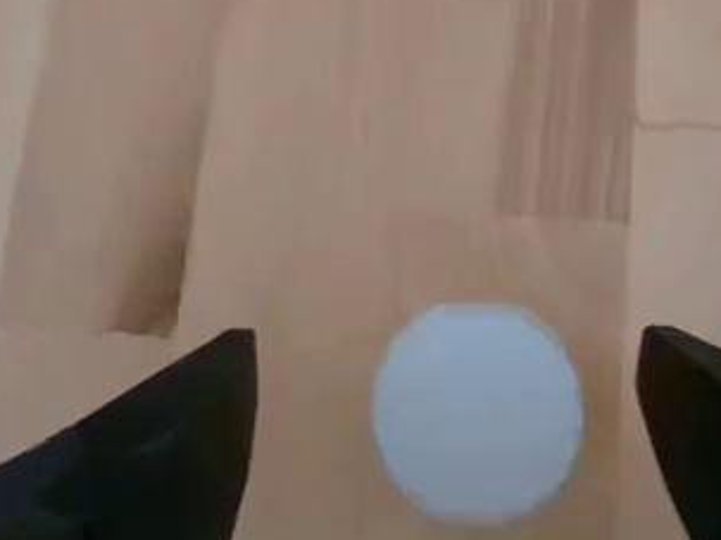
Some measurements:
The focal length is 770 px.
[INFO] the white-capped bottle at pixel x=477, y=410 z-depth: 9.3 centimetres
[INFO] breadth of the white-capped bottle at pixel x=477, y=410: 2.5 centimetres
